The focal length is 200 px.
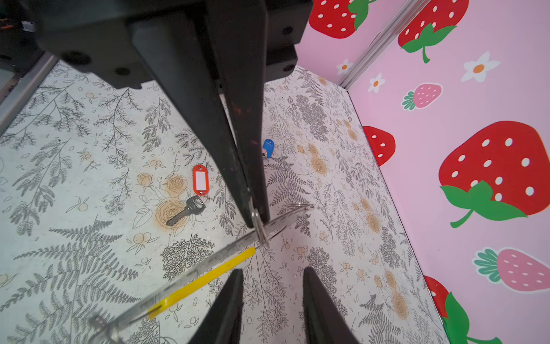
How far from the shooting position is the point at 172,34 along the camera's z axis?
62 millimetres

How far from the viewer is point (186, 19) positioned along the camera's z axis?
0.206 feet

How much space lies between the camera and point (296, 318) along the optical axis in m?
0.280

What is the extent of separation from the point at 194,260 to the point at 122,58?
23.0 centimetres

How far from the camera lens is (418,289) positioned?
0.428 m

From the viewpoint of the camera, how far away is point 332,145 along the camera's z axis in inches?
20.85

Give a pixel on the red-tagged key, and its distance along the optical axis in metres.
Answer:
(189, 209), 0.275 metres

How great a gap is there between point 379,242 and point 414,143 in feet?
0.956

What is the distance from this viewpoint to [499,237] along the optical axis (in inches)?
15.48

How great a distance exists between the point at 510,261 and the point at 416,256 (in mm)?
159

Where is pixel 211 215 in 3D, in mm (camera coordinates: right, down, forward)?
(-91, 58, 288)

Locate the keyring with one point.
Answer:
(200, 181)

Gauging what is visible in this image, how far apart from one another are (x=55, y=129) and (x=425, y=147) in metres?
0.725

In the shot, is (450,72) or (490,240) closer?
(490,240)

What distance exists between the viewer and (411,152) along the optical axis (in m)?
0.555

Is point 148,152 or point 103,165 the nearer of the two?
point 103,165

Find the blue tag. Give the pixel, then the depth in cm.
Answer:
(267, 147), 40.1 cm

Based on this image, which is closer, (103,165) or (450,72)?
(103,165)

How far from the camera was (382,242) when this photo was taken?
0.443 m

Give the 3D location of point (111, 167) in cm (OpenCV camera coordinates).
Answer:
(-20.9, -0.6, 25.3)
